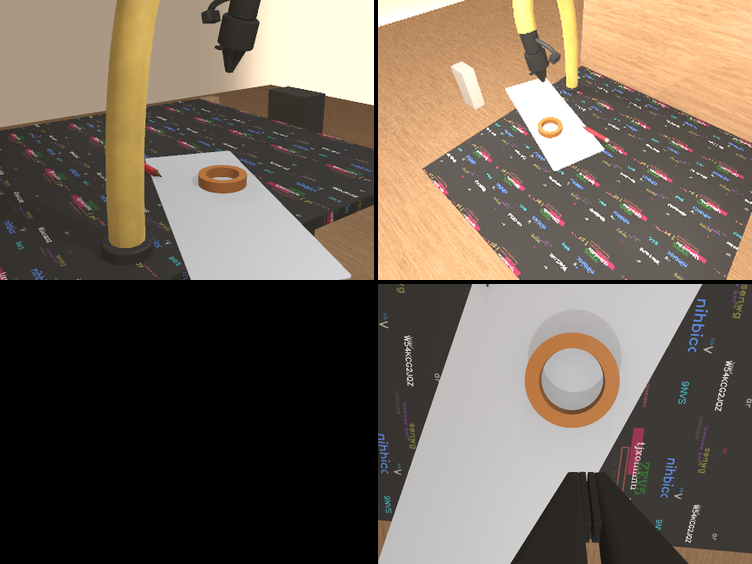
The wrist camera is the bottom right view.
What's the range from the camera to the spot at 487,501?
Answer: 39.7 centimeters
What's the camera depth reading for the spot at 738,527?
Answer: 39.4 centimeters
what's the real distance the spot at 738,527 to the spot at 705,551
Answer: 133.2 centimeters
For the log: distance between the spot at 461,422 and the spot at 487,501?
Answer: 11.9 centimeters
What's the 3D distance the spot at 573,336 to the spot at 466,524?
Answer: 30.3 centimeters
